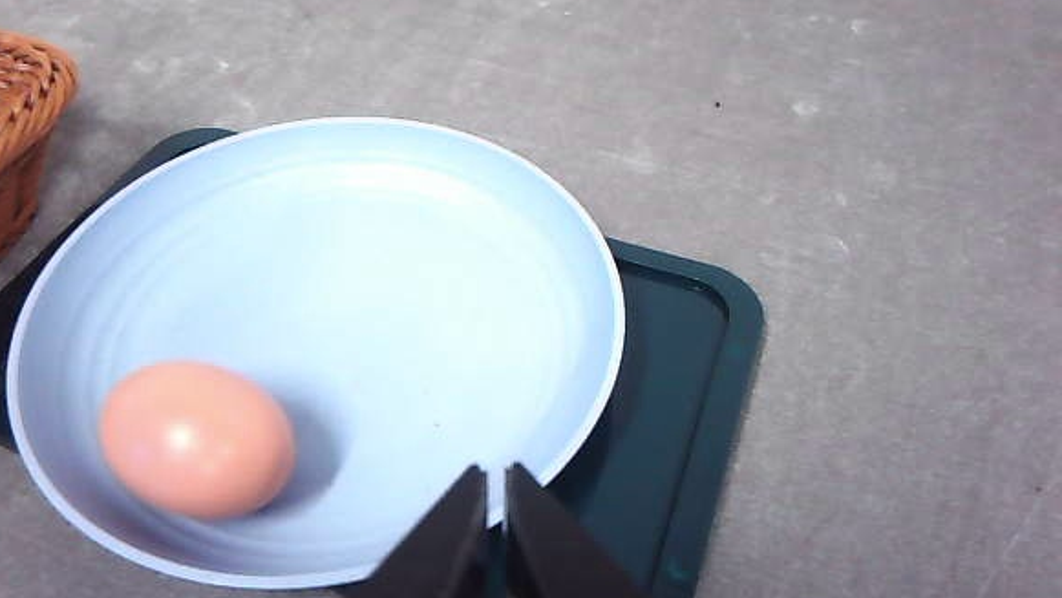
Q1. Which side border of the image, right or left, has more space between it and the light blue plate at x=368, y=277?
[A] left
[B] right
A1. B

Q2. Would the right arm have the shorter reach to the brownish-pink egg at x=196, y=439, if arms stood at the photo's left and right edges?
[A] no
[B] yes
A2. A

